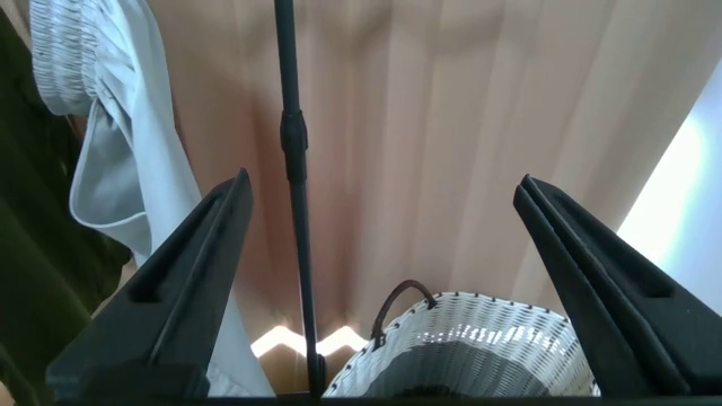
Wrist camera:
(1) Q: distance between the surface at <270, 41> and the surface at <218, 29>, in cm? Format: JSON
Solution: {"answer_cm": 7.8}
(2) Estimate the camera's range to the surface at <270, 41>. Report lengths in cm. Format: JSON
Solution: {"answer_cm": 59.0}
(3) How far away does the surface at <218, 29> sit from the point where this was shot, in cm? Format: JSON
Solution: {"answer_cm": 56.8}
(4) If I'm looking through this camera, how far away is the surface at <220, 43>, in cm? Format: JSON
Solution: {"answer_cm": 58.1}
